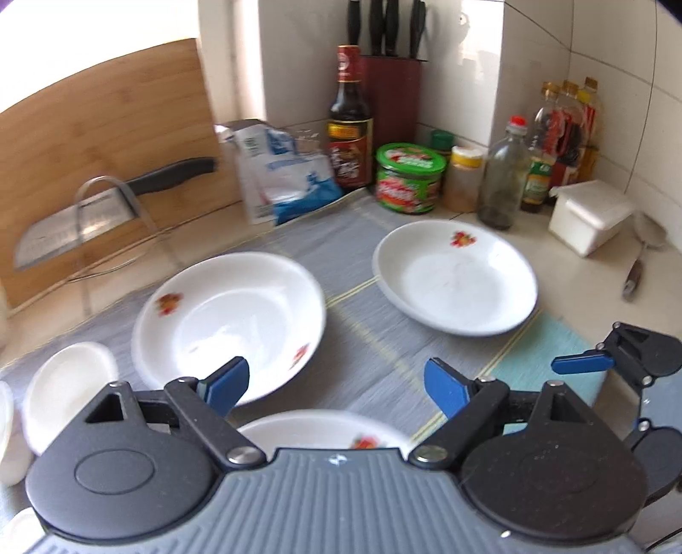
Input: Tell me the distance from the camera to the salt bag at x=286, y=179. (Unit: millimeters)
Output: 420
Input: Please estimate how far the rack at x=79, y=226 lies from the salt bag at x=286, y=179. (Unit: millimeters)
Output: 285
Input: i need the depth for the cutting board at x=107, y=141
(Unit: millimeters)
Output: 271
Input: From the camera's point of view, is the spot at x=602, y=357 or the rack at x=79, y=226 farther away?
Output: rack at x=79, y=226
